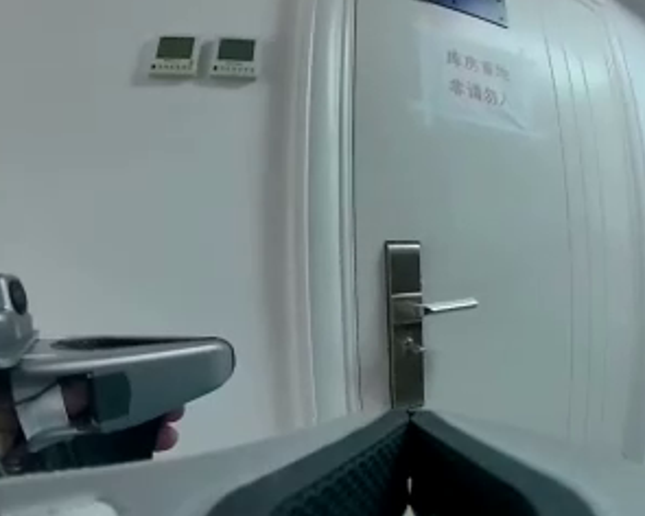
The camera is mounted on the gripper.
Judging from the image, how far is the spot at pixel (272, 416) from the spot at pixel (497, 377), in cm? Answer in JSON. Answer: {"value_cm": 46.0}
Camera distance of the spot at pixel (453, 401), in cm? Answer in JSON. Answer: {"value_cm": 60.5}
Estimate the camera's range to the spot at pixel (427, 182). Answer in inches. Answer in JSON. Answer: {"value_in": 23.9}
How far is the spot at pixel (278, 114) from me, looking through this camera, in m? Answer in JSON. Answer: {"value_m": 0.559}
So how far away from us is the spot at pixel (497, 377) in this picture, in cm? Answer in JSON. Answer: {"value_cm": 61.9}
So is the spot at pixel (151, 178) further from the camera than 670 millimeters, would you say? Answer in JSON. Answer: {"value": false}
